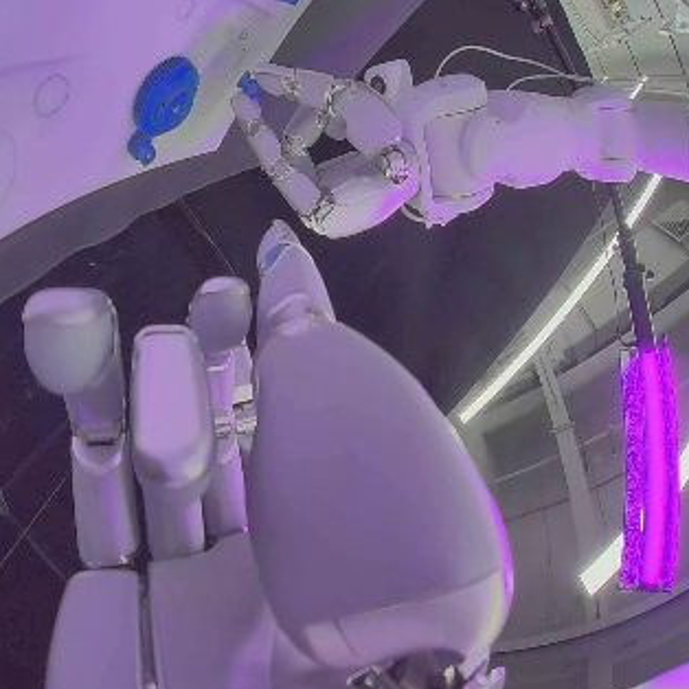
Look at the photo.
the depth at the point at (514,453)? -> about 274.5 centimeters
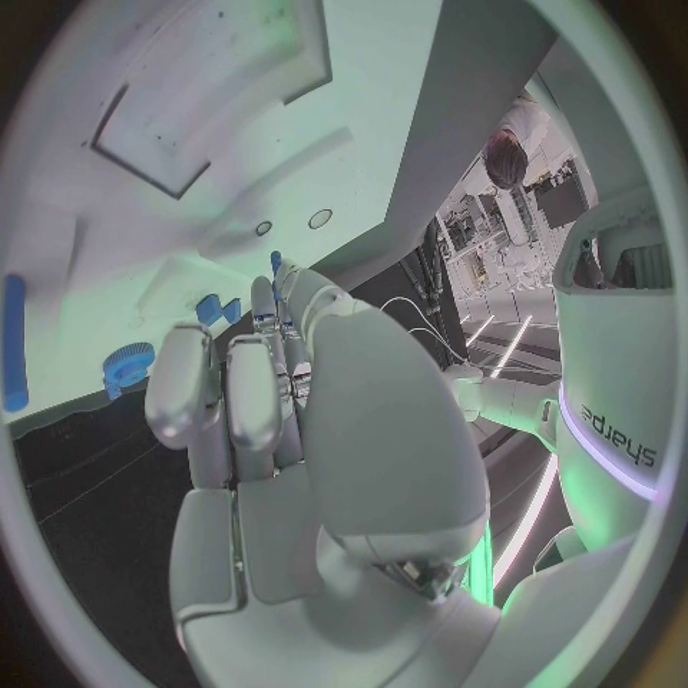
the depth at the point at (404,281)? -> about 67.0 centimeters
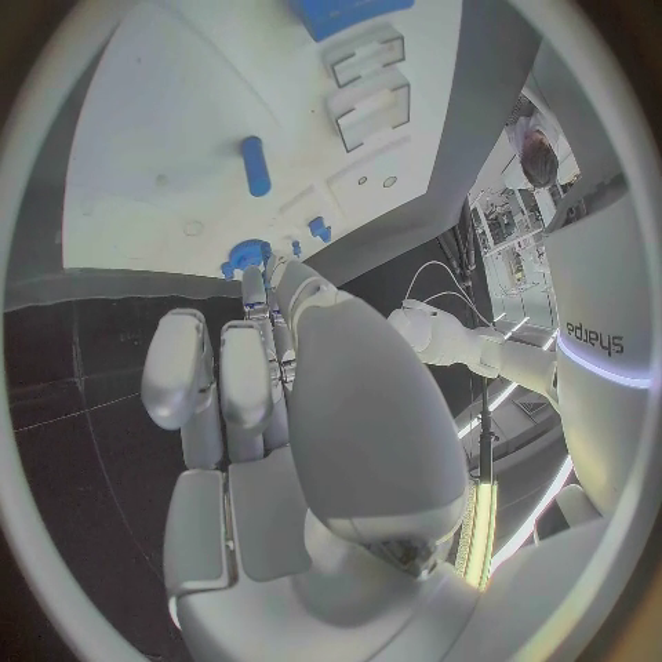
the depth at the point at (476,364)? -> about 42.2 centimeters
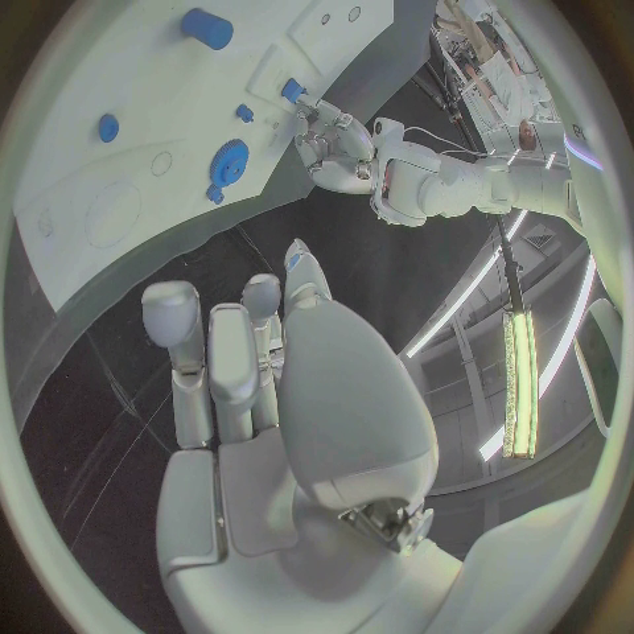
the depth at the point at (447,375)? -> about 234.7 centimeters
